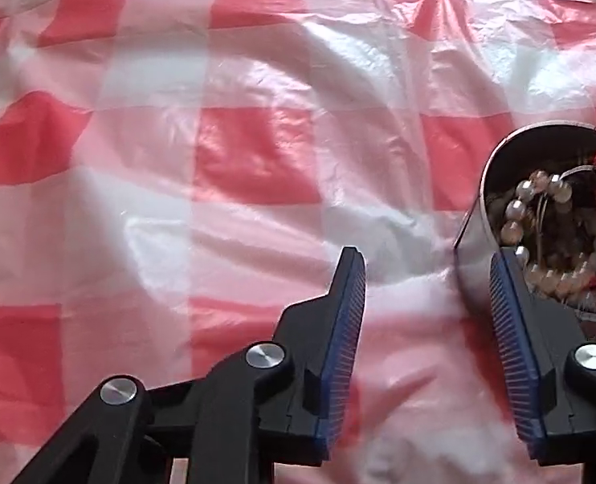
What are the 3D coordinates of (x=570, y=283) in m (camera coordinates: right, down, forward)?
(0.103, 0.020, 0.170)

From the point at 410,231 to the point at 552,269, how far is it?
2.59 inches

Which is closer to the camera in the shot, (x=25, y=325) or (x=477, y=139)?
(x=25, y=325)

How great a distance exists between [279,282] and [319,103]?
0.10 meters

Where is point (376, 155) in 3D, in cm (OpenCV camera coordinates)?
(3.7, -4.1, 23.2)

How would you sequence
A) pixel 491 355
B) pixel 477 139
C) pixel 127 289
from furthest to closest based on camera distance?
pixel 477 139
pixel 491 355
pixel 127 289

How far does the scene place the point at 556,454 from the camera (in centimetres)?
6.6

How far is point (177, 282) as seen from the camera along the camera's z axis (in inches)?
6.80

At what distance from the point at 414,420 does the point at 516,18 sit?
0.27m

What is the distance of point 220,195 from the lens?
0.21m

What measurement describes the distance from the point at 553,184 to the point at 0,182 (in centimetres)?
24.6

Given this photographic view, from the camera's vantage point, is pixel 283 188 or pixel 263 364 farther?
pixel 283 188

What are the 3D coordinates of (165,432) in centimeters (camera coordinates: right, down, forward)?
(-2.4, 3.3, 7.9)

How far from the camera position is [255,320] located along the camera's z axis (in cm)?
17.2

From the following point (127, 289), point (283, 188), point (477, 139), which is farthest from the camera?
point (477, 139)

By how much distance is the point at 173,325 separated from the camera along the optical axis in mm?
162

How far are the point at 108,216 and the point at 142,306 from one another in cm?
4.1

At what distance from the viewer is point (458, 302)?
0.21 m

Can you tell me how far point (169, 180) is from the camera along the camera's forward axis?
0.21m

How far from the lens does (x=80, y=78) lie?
246mm

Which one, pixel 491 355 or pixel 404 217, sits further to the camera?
pixel 404 217

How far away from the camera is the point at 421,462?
0.536 feet

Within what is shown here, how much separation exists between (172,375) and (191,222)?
0.214ft
